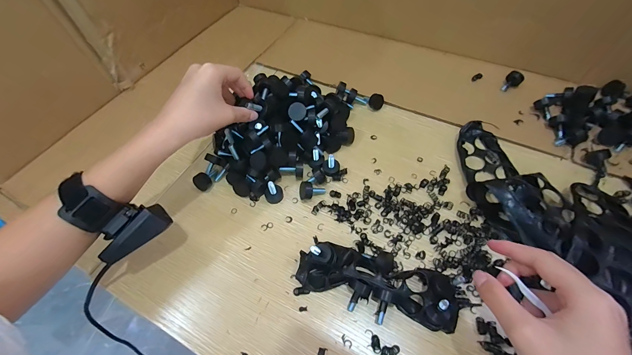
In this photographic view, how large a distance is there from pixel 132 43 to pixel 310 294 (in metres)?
0.528

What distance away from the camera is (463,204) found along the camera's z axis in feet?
1.204

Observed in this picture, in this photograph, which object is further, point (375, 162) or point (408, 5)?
point (408, 5)

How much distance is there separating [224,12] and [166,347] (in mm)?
1038

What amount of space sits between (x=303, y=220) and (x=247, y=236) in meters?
0.075

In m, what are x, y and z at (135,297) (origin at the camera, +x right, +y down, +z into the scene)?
(-0.207, 0.138, 0.325)

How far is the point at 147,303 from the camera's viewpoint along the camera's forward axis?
32.2 centimetres

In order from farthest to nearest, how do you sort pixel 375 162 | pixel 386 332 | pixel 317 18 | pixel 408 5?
1. pixel 317 18
2. pixel 408 5
3. pixel 375 162
4. pixel 386 332

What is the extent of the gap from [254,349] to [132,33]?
546 mm

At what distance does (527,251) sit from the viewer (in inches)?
8.86

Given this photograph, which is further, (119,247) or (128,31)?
(128,31)

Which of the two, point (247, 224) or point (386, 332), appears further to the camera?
point (247, 224)

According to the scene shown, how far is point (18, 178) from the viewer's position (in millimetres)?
437

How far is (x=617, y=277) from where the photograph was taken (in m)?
0.277

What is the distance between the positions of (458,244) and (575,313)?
0.155m

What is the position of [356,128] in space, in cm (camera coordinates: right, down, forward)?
(6.5, -7.8, 45.1)

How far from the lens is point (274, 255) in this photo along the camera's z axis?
346 millimetres

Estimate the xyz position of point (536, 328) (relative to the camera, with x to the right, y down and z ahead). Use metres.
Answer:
(0.145, 0.100, 0.186)

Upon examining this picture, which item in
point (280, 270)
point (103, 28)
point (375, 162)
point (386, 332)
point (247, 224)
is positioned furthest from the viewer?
point (103, 28)

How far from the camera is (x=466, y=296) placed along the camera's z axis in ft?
0.998

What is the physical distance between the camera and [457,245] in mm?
337

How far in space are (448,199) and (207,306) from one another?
32.0 centimetres

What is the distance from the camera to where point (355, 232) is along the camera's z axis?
1.162ft
